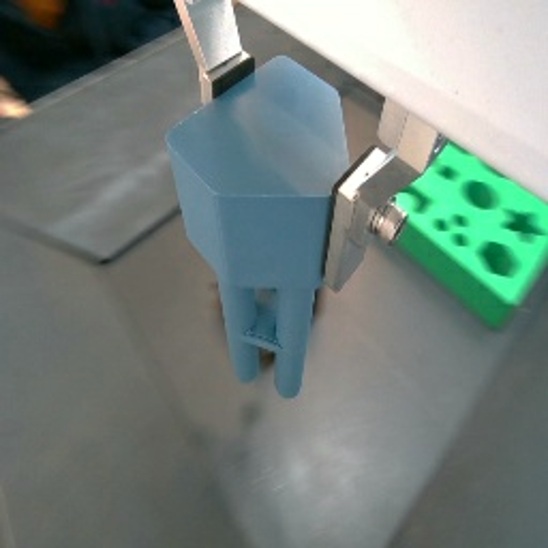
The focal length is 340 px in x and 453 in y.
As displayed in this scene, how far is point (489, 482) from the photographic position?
1.112 feet

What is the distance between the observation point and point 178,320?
19.99 inches

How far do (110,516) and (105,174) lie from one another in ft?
1.37

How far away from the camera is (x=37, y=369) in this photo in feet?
1.18

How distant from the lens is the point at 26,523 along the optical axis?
26.2 cm

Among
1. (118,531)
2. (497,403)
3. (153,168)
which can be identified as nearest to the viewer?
(118,531)

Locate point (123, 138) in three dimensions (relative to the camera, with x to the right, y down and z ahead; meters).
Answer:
(-0.252, -0.177, 0.578)

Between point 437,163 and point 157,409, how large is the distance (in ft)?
1.76

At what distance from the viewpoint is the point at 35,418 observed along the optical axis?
321mm

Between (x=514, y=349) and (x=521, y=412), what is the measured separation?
0.317ft

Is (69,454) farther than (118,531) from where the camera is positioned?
Yes

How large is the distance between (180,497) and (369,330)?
0.981 ft

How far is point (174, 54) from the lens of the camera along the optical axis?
615 mm

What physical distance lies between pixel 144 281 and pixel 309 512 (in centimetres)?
35.7

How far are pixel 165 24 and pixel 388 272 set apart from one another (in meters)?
0.78

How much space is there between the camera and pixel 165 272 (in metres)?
0.55

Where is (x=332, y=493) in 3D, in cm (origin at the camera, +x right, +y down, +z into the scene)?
(7.6, 19.3, 38.9)

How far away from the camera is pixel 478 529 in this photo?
12.33 inches

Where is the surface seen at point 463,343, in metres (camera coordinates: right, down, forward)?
(0.278, 0.074, 0.471)

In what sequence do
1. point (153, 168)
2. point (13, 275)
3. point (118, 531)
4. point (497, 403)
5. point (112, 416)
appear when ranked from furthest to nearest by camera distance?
point (153, 168)
point (13, 275)
point (497, 403)
point (112, 416)
point (118, 531)

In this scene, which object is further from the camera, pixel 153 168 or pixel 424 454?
pixel 153 168

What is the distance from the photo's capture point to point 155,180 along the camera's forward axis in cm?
59.9
